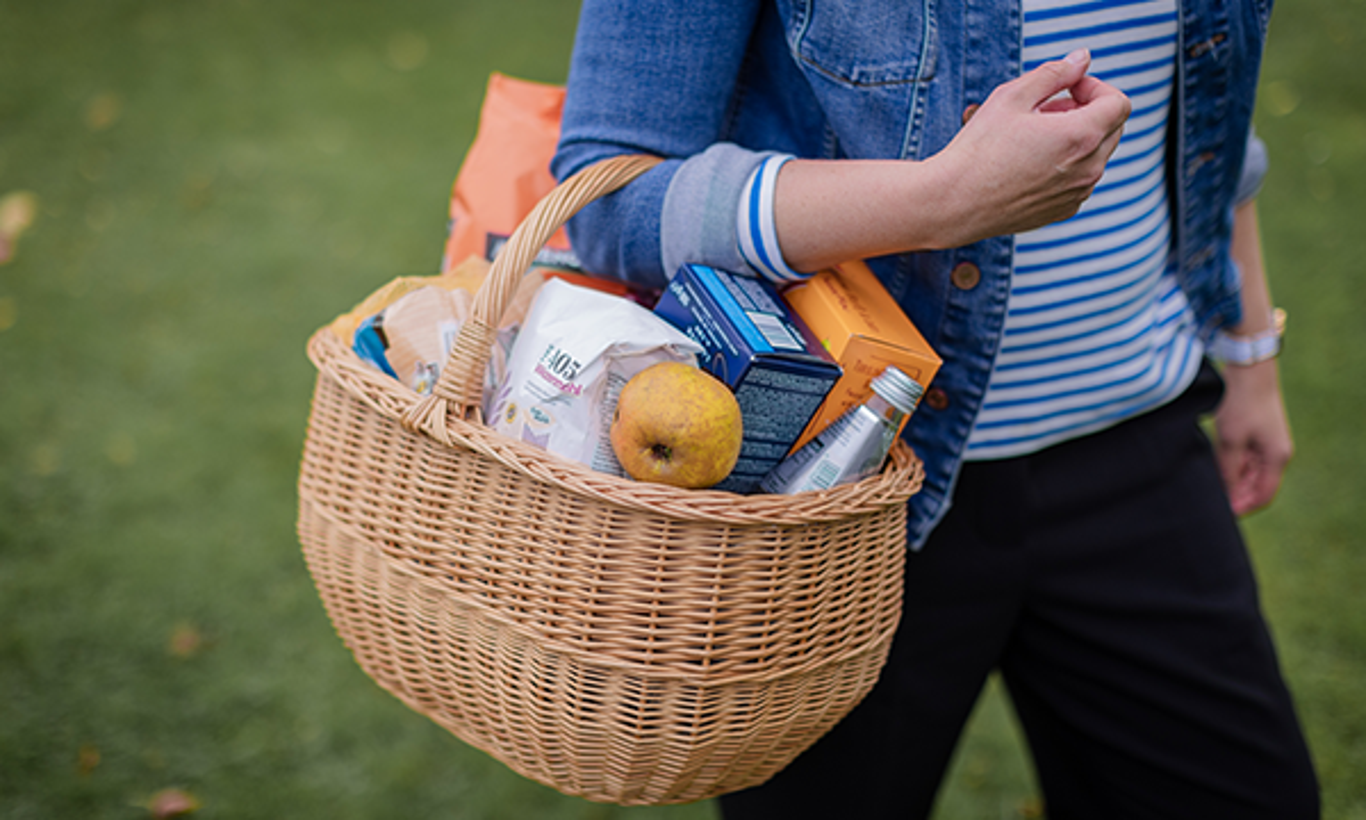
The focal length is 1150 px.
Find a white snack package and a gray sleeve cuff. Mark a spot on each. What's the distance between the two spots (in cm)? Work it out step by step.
White snack package: at (579, 370), depth ≈ 68.8 cm
Gray sleeve cuff: at (706, 210), depth ≈ 69.8 cm
Gap in the image plane ≈ 12.3 cm
Depth gap = 69.8 − 68.8 = 1.0 cm
Straight-line distance = √(gap in the image plane² + depth gap²) = √(12.3² + 1.0²) = 12.3 cm
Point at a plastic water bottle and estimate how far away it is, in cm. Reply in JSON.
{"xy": [850, 440], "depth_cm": 70.1}
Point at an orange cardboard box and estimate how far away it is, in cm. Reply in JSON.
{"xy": [859, 335], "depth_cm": 69.8}
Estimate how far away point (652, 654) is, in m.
0.657
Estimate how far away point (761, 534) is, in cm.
65.9
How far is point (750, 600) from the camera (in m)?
0.666
